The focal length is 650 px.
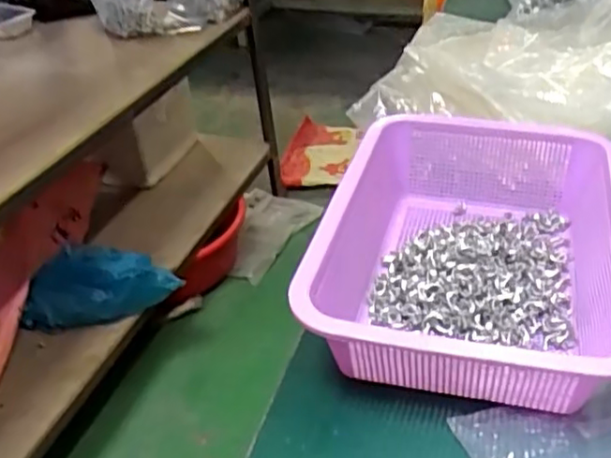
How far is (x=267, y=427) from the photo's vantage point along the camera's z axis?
425 mm

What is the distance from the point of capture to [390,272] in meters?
0.53

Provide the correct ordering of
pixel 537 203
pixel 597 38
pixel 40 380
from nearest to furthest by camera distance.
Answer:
pixel 537 203
pixel 597 38
pixel 40 380

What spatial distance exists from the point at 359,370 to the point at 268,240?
1.28 meters

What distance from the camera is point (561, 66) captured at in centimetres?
80.3

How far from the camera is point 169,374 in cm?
142.8

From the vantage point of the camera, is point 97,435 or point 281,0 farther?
point 281,0

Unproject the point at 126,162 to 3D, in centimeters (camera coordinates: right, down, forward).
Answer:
(-42.7, -16.0, 162.0)

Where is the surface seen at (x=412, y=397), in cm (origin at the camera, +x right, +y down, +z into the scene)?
(7.3, 11.6, 43.7)

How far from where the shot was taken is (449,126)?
1.893 ft

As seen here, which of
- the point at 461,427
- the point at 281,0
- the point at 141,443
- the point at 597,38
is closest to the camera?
the point at 461,427

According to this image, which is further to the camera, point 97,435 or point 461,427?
point 97,435

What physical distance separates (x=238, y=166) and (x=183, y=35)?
0.46 metres

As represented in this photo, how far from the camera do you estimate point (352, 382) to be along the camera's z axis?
1.469 ft

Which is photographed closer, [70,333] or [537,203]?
[537,203]

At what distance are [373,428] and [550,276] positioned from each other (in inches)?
7.93

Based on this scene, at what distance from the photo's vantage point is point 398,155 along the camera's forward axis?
59.3 cm

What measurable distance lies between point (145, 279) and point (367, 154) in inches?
31.73

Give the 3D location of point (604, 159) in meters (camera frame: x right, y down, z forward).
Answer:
(0.258, -0.060, 0.538)

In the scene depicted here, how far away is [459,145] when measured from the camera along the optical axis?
1.962 feet

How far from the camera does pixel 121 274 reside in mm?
1234

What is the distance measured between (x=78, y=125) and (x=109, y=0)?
0.38 meters

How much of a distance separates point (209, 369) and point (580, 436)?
112.4cm
